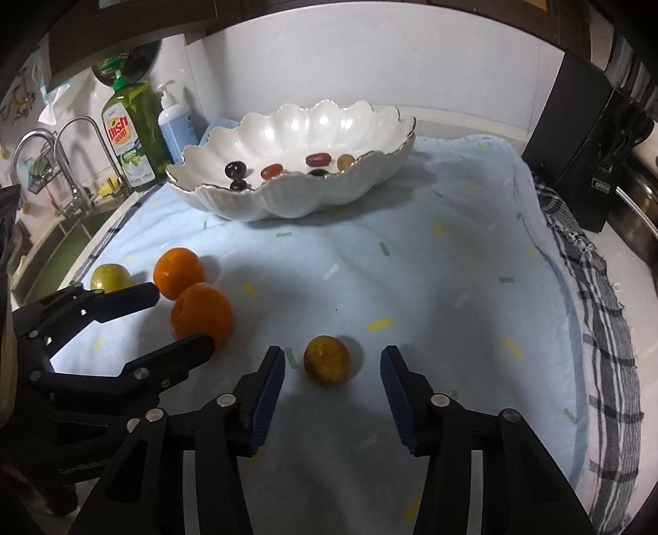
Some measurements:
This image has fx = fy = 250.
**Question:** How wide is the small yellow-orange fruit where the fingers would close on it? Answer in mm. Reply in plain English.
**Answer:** roughly 26 mm

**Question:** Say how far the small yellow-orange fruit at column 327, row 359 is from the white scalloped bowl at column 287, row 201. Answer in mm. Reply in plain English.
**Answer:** Estimated: 116 mm.

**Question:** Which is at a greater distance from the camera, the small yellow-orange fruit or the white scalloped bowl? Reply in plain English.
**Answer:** The white scalloped bowl is farther.

